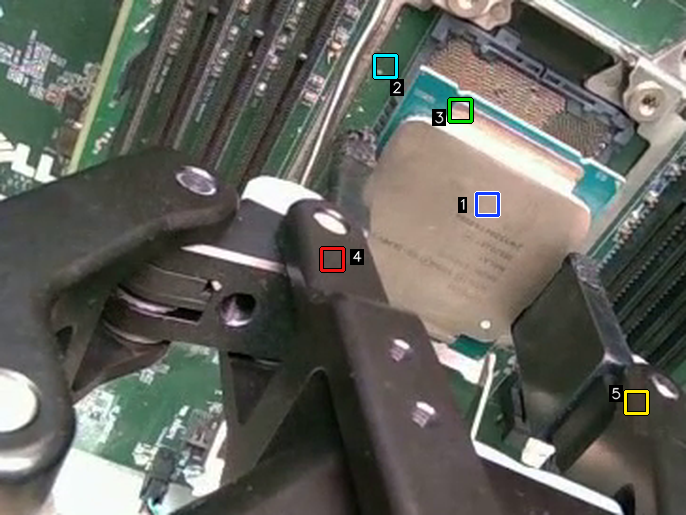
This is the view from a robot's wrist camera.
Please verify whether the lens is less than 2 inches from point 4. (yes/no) No.
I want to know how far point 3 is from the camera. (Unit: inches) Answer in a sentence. Point 3 appears at a camera distance of 5.5 inches.
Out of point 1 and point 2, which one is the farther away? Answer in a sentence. Of the two, point 1 and point 2, the farther is point 2.
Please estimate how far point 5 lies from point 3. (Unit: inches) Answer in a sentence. The distance of point 5 from point 3 is about 2.5 inches.
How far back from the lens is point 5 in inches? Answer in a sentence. From the lens, point 5 is about 4.3 inches away.
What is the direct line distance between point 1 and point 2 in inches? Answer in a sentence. The straight-line distance between point 1 and point 2 is 1.7 inches.
